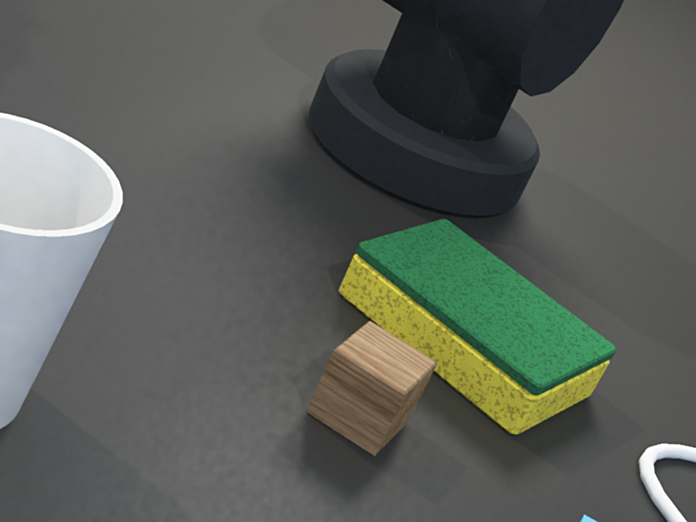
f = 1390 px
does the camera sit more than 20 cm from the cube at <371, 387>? Yes.
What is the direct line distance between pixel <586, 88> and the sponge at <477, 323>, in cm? 45.5 cm.
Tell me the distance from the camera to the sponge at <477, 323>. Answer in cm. 61.6 cm.
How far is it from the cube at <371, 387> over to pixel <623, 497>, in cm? 13.2 cm.
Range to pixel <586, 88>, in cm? 102.7 cm.
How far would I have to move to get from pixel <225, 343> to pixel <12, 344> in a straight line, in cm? 14.0 cm.
